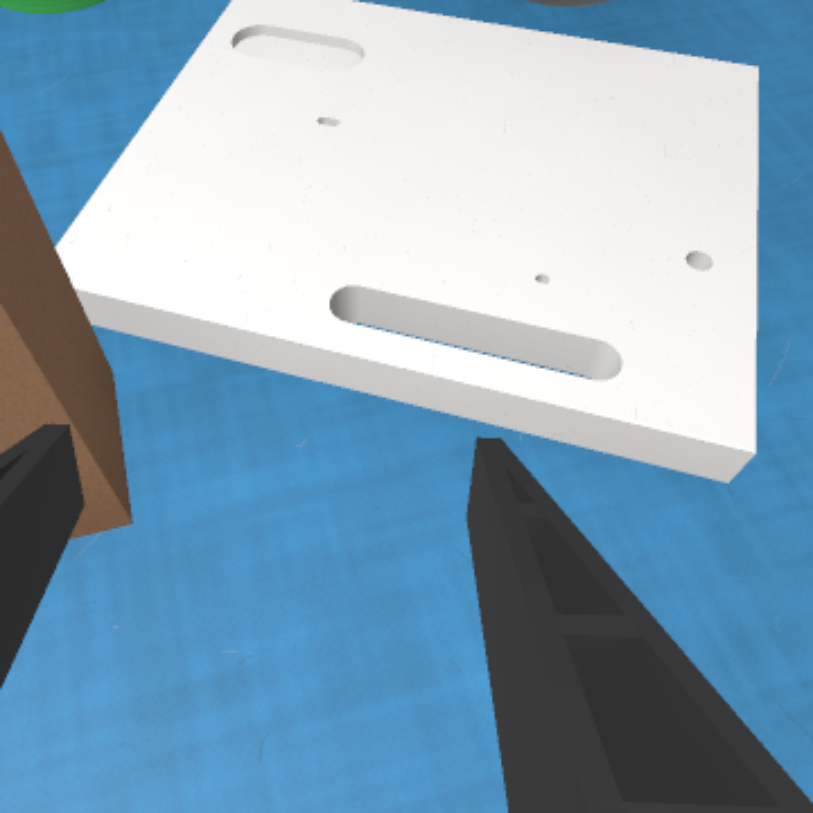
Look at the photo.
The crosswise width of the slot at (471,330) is 1.4 cm.
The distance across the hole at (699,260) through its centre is 0.8 cm.
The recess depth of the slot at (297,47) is 0.4 cm.
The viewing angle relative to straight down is 33°.
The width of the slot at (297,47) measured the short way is 2.2 cm.
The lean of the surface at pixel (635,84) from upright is 90°.
